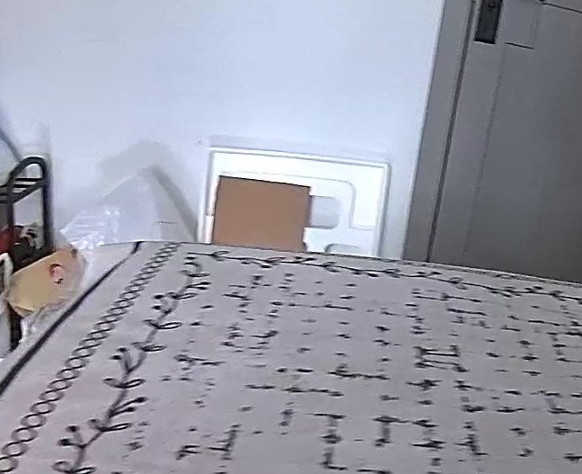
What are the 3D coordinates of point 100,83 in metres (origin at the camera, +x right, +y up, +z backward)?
(-0.512, 0.414, -1.695)

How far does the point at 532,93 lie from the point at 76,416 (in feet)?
4.908

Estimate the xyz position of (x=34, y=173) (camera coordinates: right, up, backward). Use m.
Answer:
(-0.705, 0.196, -1.739)

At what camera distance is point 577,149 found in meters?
1.576

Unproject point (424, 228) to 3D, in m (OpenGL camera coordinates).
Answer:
(0.338, 0.025, -1.693)

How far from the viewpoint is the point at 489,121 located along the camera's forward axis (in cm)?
158.8

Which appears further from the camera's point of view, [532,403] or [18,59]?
[18,59]

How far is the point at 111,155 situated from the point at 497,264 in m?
1.064

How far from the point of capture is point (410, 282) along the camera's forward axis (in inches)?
18.27

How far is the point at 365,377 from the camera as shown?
33.6 centimetres

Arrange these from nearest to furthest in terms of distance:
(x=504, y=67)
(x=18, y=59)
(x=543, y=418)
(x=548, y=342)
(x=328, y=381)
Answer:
(x=543, y=418) < (x=328, y=381) < (x=548, y=342) < (x=504, y=67) < (x=18, y=59)

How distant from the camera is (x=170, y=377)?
330mm

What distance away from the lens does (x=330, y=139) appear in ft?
5.479

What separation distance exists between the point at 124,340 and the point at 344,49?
53.41 inches

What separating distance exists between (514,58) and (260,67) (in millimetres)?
616

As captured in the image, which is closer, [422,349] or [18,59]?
[422,349]

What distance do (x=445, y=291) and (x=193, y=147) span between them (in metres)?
1.347

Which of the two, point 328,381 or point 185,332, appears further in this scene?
point 185,332

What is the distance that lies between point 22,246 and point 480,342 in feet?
5.098

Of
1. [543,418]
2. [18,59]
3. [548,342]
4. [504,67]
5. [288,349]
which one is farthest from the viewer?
[18,59]

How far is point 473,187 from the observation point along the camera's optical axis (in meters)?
1.644

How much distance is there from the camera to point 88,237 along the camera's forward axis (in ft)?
5.161

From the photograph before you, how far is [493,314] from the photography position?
1.380 ft
